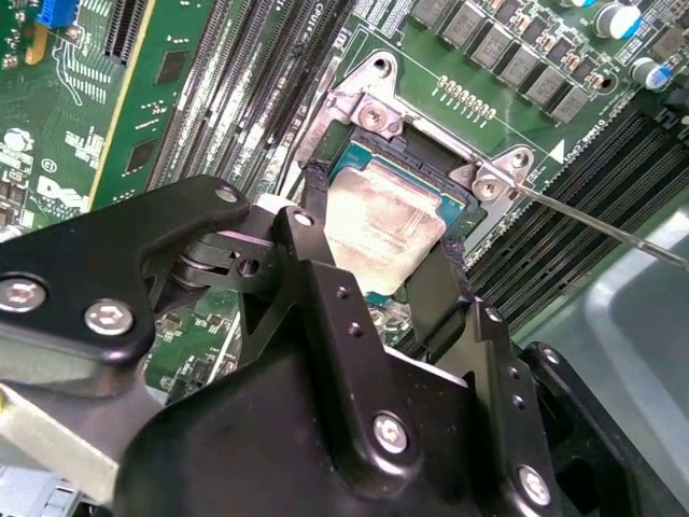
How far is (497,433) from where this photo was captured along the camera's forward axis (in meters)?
0.075

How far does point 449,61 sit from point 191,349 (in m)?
0.164

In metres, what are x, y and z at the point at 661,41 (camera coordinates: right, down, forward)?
(0.091, -0.061, 0.121)

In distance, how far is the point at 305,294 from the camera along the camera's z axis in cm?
8.4

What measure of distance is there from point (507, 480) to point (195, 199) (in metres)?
0.082

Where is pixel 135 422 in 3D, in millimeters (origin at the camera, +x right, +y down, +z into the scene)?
(-30, 24, 60)

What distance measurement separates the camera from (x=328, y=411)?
6.6cm

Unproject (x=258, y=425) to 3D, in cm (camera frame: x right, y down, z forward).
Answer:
(-1.2, 2.4, 6.1)

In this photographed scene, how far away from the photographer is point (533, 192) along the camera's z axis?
0.137 metres

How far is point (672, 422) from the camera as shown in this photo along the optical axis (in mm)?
128

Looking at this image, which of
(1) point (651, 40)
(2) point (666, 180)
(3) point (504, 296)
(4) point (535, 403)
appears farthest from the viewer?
(3) point (504, 296)

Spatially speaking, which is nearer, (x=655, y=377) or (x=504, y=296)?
(x=655, y=377)

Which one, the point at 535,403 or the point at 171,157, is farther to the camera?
the point at 171,157

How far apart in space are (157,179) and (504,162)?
0.118 meters

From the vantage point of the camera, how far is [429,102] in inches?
5.23

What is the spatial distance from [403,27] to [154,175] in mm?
93

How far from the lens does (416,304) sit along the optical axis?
146mm

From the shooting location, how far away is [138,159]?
5.04 inches

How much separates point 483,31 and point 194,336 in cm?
16.7

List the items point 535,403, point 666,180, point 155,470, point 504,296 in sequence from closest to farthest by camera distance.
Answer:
point 155,470 → point 535,403 → point 666,180 → point 504,296

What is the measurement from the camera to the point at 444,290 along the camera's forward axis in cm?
13.5

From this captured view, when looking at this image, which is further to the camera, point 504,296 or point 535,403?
point 504,296

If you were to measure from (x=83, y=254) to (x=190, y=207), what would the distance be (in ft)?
0.092
